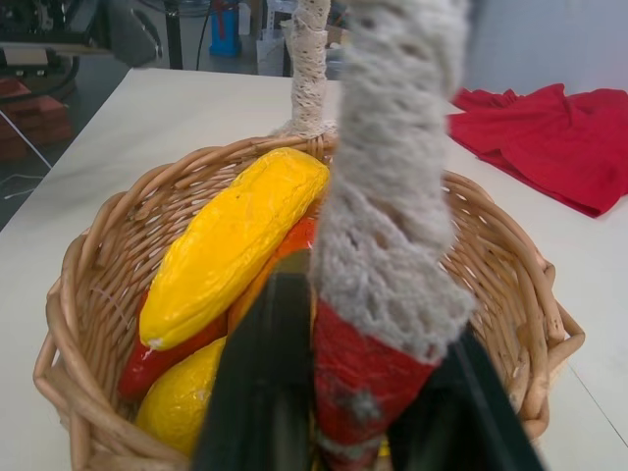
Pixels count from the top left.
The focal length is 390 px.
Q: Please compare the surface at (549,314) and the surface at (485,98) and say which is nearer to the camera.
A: The surface at (549,314)
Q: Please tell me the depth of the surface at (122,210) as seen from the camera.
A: Approximately 0.170 meters
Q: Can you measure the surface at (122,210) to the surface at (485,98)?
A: Approximately 0.585 meters
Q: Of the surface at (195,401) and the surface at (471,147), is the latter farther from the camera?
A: Yep
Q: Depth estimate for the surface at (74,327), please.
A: Approximately 0.135 meters
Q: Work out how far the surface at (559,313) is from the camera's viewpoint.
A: Approximately 0.148 meters
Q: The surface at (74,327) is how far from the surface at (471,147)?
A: Approximately 0.484 meters
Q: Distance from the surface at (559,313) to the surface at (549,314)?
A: Approximately 0.004 meters
